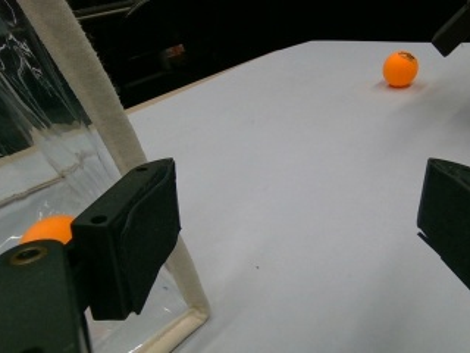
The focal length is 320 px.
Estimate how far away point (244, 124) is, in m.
0.362
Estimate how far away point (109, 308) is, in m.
0.071
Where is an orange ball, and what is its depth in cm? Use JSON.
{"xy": [401, 62], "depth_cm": 36.6}
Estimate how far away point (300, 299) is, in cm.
16.6
